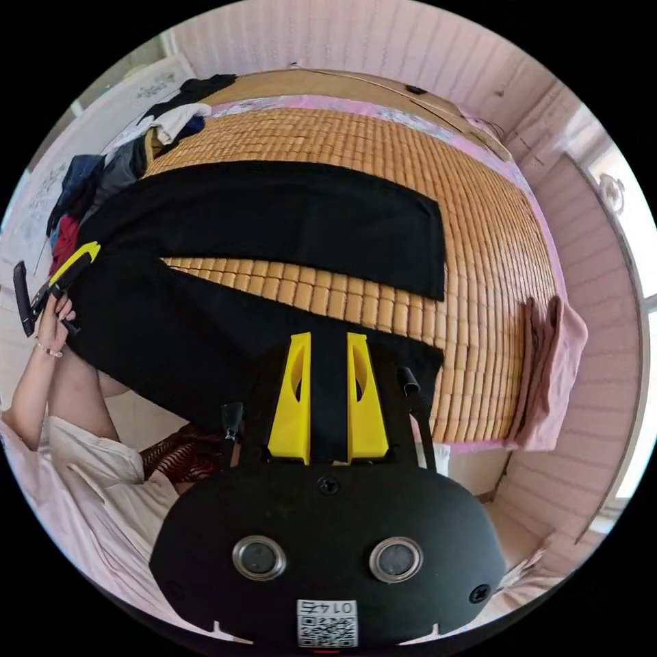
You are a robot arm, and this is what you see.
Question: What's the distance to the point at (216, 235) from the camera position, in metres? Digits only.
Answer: 0.289

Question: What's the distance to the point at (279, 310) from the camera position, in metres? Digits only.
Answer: 0.281

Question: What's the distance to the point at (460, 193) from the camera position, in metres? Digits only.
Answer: 0.353

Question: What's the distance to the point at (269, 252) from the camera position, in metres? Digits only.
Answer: 0.292

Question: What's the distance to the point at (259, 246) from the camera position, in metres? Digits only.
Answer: 0.291

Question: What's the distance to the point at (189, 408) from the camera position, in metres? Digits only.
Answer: 0.264

